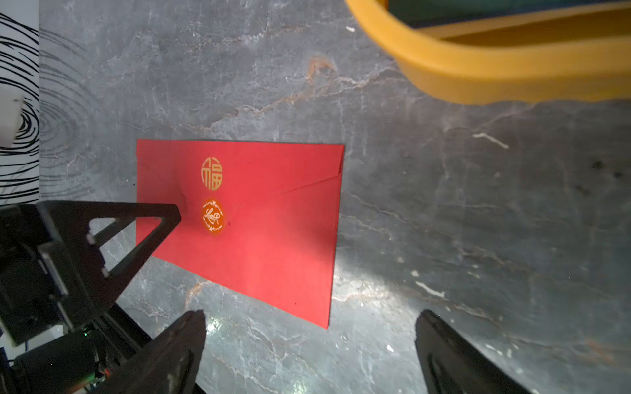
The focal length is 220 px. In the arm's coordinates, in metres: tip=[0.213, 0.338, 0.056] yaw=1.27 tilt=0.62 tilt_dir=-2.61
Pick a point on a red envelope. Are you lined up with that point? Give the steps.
Red envelope: pixel (266, 239)
Going straight down, the gripper lands at: (346, 280)
Error right in the image ≈ -0.060 m
Error up in the image ≈ 0.018 m
Image right, in the arm's axes = (cos(yaw), sin(yaw)) = (cos(1.27), sin(1.27)) = (0.296, 0.955)
Image up, in the arm's axes = (-sin(yaw), cos(yaw)) = (-0.955, 0.296)
Move = error right · image right + error up · image up = -0.060 · (0.296, 0.955) + 0.018 · (-0.955, 0.296) = (-0.035, -0.052) m
Goal = tip + move = (0.213, 0.338) + (-0.035, -0.052) = (0.178, 0.286) m
Distance to move = √((-0.035)² + (-0.052)²) = 0.063 m
Lined up (within 0.02 m)? 0.063 ≥ 0.02, so no
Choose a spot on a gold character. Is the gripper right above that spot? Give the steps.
Gold character: pixel (211, 173)
Going straight down, the gripper lands at: (346, 280)
Error right in the image ≈ -0.116 m
Error up in the image ≈ 0.063 m
Image right, in the arm's axes = (cos(yaw), sin(yaw)) = (cos(1.27), sin(1.27)) = (0.296, 0.955)
Image up, in the arm's axes = (-sin(yaw), cos(yaw)) = (-0.955, 0.296)
Move = error right · image right + error up · image up = -0.116 · (0.296, 0.955) + 0.063 · (-0.955, 0.296) = (-0.095, -0.092) m
Goal = tip + move = (0.213, 0.338) + (-0.095, -0.092) = (0.118, 0.246) m
Distance to move = √((-0.095)² + (-0.092)²) = 0.132 m
Lined up (within 0.02 m)? 0.132 ≥ 0.02, so no
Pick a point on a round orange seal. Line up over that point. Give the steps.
Round orange seal: pixel (212, 216)
Going straight down, the gripper lands at: (346, 280)
Error right in the image ≈ -0.116 m
Error up in the image ≈ 0.029 m
Image right, in the arm's axes = (cos(yaw), sin(yaw)) = (cos(1.27), sin(1.27)) = (0.296, 0.955)
Image up, in the arm's axes = (-sin(yaw), cos(yaw)) = (-0.955, 0.296)
Move = error right · image right + error up · image up = -0.116 · (0.296, 0.955) + 0.029 · (-0.955, 0.296) = (-0.062, -0.102) m
Goal = tip + move = (0.213, 0.338) + (-0.062, -0.102) = (0.151, 0.236) m
Distance to move = √((-0.062)² + (-0.102)²) = 0.119 m
Lined up before the move (within 0.02 m)? 0.119 ≥ 0.02, so no
